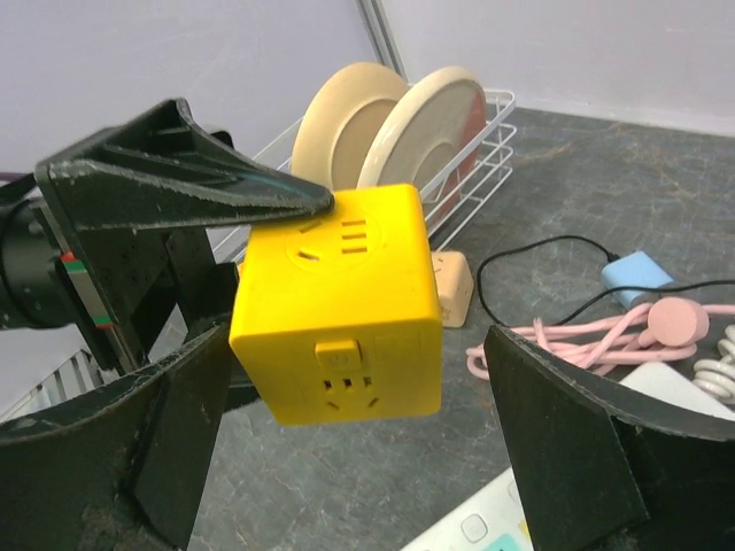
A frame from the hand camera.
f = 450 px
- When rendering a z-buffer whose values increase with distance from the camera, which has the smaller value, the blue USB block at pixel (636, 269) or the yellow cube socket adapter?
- The yellow cube socket adapter.
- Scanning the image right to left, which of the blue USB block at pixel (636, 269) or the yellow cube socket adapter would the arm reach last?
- The yellow cube socket adapter.
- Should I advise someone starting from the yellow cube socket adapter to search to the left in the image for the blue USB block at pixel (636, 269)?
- No.
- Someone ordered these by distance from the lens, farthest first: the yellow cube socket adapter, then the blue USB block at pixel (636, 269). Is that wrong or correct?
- Wrong.
